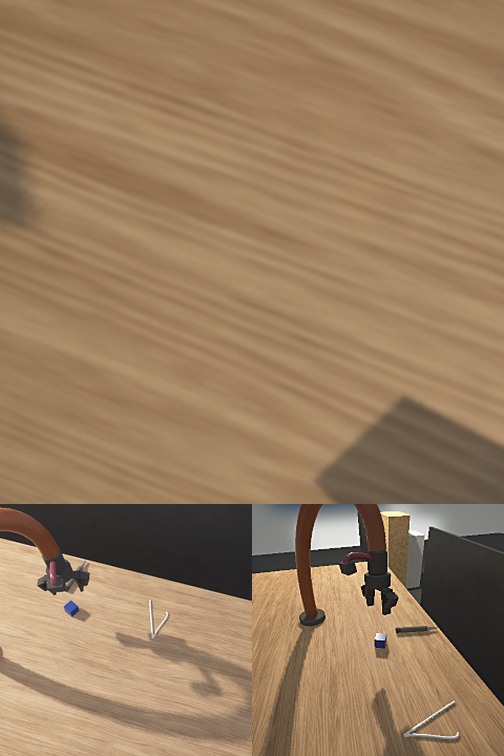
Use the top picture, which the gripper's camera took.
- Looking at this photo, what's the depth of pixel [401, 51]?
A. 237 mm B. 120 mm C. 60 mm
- A. 237 mm
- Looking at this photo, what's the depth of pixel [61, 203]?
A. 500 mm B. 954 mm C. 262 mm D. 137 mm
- C. 262 mm
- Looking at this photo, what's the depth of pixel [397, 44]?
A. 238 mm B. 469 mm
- A. 238 mm
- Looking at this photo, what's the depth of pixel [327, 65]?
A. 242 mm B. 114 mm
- A. 242 mm
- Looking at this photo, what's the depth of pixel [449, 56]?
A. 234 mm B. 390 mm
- A. 234 mm
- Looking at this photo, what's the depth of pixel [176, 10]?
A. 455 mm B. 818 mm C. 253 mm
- C. 253 mm
